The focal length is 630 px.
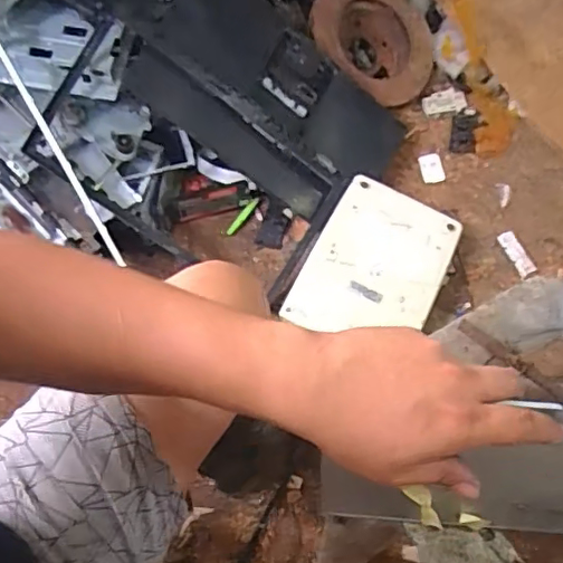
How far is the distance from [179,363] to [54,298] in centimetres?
7.0

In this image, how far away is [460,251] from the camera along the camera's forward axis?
1.133m

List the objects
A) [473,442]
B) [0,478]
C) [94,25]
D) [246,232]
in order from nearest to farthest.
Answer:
1. [473,442]
2. [0,478]
3. [94,25]
4. [246,232]

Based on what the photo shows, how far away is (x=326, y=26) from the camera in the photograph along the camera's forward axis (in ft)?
4.109

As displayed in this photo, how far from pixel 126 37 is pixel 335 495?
0.825 m

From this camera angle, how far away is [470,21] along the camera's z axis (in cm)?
136.2

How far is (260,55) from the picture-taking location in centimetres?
113.8

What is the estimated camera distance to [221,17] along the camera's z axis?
1.138 meters

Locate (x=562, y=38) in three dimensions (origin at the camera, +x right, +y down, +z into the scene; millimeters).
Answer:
(571, -472, 1364)

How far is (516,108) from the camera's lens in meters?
1.275

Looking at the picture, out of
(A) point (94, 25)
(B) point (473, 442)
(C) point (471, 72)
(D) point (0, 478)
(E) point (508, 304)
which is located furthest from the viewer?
(C) point (471, 72)

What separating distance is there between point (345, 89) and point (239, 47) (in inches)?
7.59

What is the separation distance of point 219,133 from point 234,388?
87.0cm

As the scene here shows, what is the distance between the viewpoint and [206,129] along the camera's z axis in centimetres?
112.6

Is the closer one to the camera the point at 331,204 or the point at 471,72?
the point at 331,204

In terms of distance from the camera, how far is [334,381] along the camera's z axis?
0.306 metres

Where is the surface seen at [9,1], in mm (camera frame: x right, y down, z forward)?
(-395, -392, 1028)

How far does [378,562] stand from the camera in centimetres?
84.8

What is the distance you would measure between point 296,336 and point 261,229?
856 millimetres

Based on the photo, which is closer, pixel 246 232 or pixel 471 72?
pixel 246 232

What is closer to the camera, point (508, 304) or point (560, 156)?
point (508, 304)

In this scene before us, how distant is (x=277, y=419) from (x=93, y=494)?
217 mm

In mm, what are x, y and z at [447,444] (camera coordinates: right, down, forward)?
(85, 84, 306)
